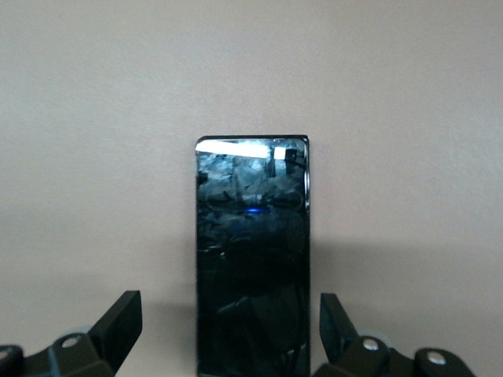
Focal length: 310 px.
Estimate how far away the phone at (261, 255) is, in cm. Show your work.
Physical size ≈ 7.2 cm
Opposite edges: (195, 256), (309, 255)
Apparent size = √((309 - 195)² + (256 - 255)²) = 114 px
Depth = focal length × physical size / apparent size = 310 × 7.2 / 114 = 19.6 cm
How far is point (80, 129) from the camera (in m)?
0.205
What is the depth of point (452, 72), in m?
0.203
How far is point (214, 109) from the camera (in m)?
0.204
